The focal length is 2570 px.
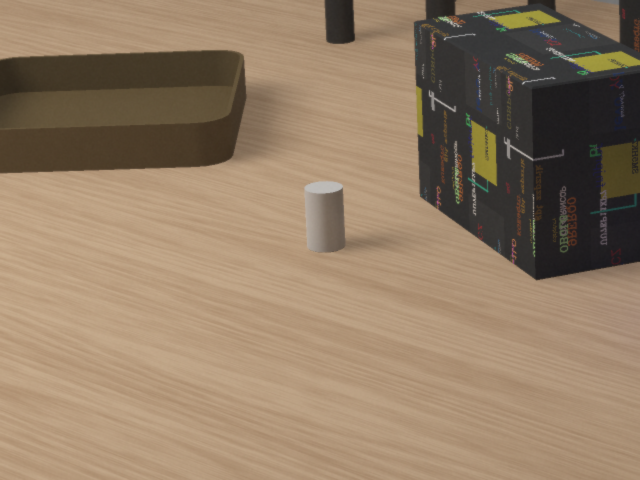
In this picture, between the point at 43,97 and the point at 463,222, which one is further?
the point at 43,97

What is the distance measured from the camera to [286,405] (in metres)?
0.970

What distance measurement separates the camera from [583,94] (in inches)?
41.95

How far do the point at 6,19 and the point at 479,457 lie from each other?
2.339 feet

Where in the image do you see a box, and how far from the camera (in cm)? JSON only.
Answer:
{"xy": [531, 136], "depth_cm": 106.4}

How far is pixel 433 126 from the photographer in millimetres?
1165

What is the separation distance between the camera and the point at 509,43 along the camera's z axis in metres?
1.122

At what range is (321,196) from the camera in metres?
1.121

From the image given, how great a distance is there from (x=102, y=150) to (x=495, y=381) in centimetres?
33.7

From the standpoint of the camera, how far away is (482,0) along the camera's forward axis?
154.2 centimetres

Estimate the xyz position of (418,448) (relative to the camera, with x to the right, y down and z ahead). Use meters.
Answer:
(0.036, 0.075, 0.927)

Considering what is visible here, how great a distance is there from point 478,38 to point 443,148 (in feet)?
0.183

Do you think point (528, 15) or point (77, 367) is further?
point (528, 15)

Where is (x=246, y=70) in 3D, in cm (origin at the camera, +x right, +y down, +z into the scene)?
(-4.1, -9.4, 141.9)

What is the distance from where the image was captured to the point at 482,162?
44.01 inches

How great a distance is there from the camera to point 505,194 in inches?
43.29

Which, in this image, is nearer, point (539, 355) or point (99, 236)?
point (539, 355)

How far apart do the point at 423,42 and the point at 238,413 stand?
0.855ft
